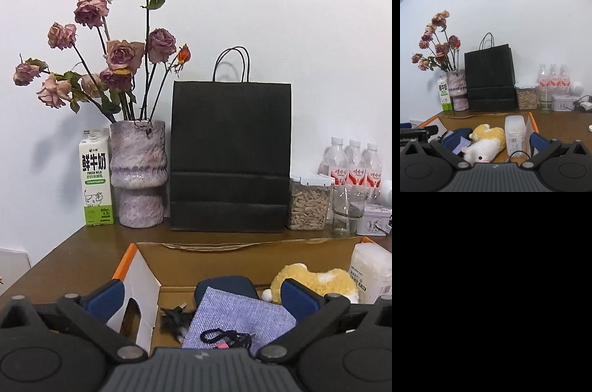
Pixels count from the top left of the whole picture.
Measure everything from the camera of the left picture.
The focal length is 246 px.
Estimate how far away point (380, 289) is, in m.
0.210
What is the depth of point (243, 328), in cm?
20.9
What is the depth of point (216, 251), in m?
0.309
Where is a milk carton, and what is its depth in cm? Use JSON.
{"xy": [95, 179], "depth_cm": 54.6}
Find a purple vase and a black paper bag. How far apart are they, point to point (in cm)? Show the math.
Purple vase: pixel (139, 174), depth ~ 51.2 cm
Black paper bag: pixel (230, 157), depth ~ 50.6 cm
Offset in the image plane ~ 19.8 cm
Depth offset = 51.2 - 50.6 = 0.6 cm
Total distance = sqrt(offset in the image plane**2 + depth offset**2) = sqrt(19.8**2 + 0.6**2) = 19.8 cm
